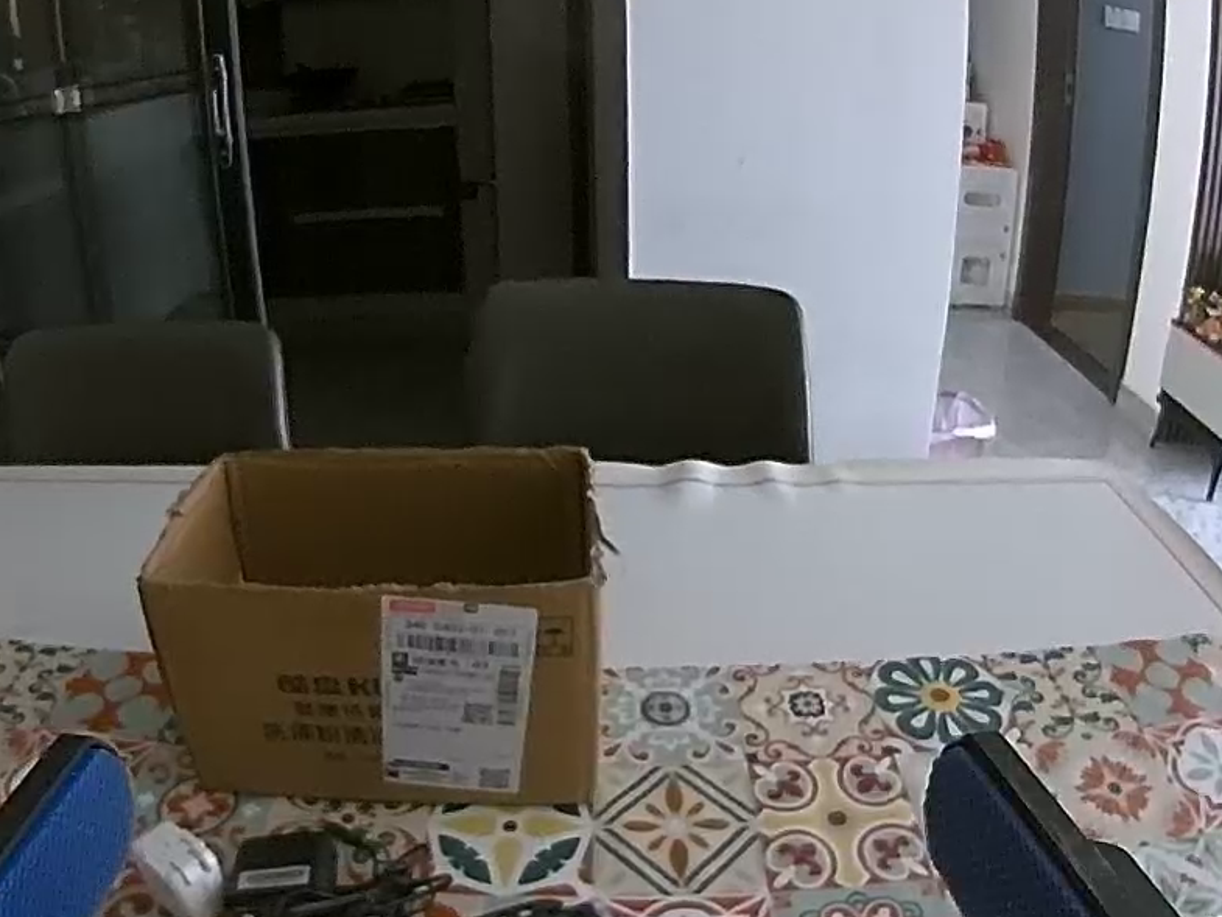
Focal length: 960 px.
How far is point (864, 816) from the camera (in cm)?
49.5
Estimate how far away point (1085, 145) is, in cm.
319.1
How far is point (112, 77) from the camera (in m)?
1.65
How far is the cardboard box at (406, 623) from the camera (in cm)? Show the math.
Real size ≈ 23.0 cm
Edge pixels: (148, 621), (598, 626)
Apparent size = √((598 − 148)² + (626 − 621)²) = 450 px
Distance = focal length × real size ÷ apparent size = 960 × 23.0 ÷ 450 = 49.1 cm
